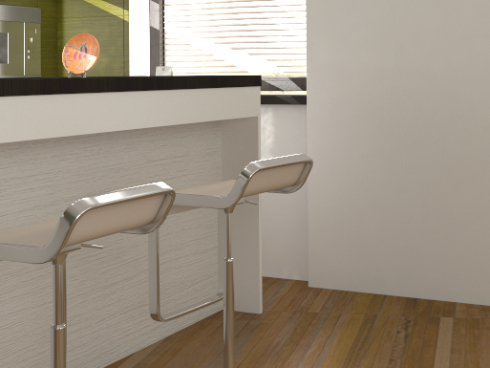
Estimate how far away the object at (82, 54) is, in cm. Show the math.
Endpoints: (83, 33), (83, 76)
True span ≈ 18.5 cm
Apparent span = 76 - 33 = 43 px
Focal length ≈ 850 px
Depth = focal length * true span / apparent span = 850 * 18.5 / 43 = 365.7 cm
